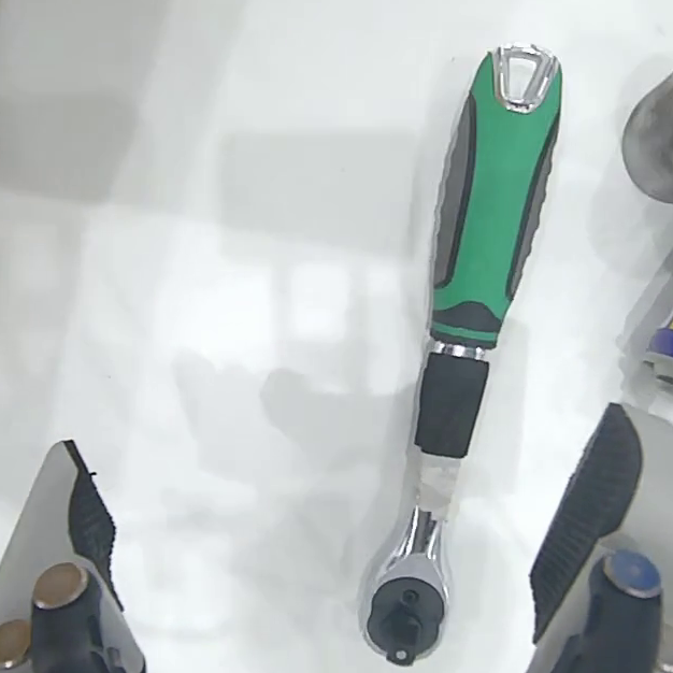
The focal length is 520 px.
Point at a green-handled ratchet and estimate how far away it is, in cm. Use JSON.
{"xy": [509, 125], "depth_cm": 13.0}
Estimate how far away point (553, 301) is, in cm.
17.2
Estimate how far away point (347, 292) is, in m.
0.178
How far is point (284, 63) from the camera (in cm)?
16.5
